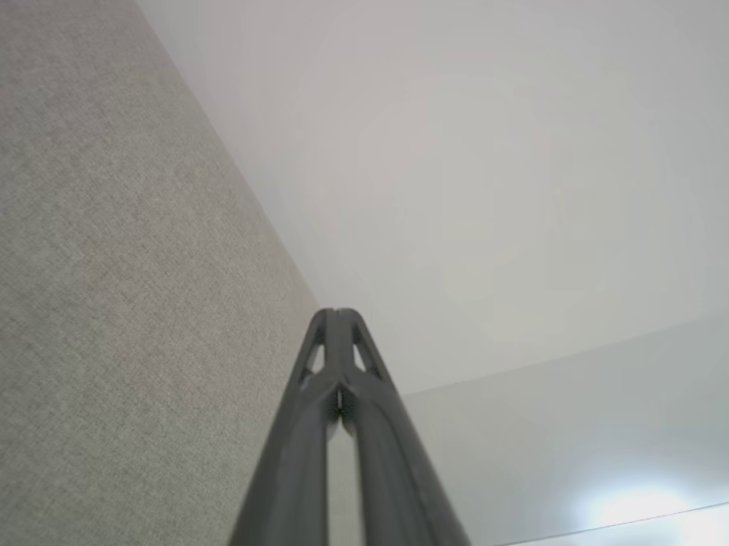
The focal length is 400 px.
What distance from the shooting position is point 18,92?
0.566 ft

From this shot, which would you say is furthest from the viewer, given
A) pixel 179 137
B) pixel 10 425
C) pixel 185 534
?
pixel 179 137

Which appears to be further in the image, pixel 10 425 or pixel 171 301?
pixel 171 301

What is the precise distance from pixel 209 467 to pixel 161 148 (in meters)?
0.213

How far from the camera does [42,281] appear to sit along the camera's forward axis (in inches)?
6.17

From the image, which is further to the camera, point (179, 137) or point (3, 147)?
point (179, 137)

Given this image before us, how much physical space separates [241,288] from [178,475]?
0.452 feet

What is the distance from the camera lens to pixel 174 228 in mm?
249

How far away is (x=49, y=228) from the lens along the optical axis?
166 mm

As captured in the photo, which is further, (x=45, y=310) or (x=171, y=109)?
(x=171, y=109)

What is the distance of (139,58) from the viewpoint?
287 millimetres

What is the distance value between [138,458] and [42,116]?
6.90 inches

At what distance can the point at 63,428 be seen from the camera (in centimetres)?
15.0

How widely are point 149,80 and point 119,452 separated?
0.882 feet

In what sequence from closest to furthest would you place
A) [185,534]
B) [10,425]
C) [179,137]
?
[10,425]
[185,534]
[179,137]

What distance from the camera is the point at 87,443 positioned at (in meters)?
0.158

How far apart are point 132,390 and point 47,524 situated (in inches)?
2.39

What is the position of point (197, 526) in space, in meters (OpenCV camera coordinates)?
(-0.085, 0.129, 0.195)

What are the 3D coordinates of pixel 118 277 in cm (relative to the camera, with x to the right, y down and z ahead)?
(-12.6, 0.3, 19.3)

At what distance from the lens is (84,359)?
0.544 ft

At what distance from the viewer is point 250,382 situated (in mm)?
270

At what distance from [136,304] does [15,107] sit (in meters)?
0.110

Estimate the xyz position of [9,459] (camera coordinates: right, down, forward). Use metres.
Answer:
(-0.128, 0.068, 0.131)
